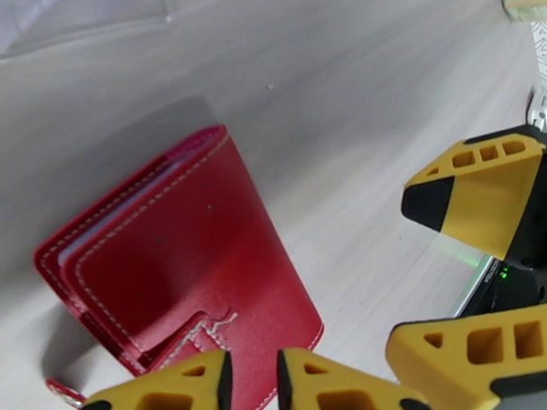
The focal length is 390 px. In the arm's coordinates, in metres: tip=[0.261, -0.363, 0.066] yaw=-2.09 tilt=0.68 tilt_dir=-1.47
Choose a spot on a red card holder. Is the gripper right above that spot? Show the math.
Red card holder: pixel (175, 268)
Going straight down, the gripper lands at: (202, 336)
Error right in the image ~ -0.008 m
Error up in the image ~ 0.023 m
Image right, in the arm's axes = (cos(yaw), sin(yaw)) = (cos(-2.09), sin(-2.09)) = (-0.496, -0.868)
Image up, in the arm's axes = (-sin(yaw), cos(yaw)) = (0.868, -0.496)
Move = error right * image right + error up * image up = -0.008 * (-0.496, -0.868) + 0.023 * (0.868, -0.496) = (0.024, -0.004) m
New position = tip + move = (0.261, -0.363) + (0.024, -0.004) = (0.285, -0.367) m
Distance to move = sqrt(0.024**2 + (-0.004)**2) = 0.024 m
Lined up (within 0.02 m)? 0.024 >= 0.02, so no
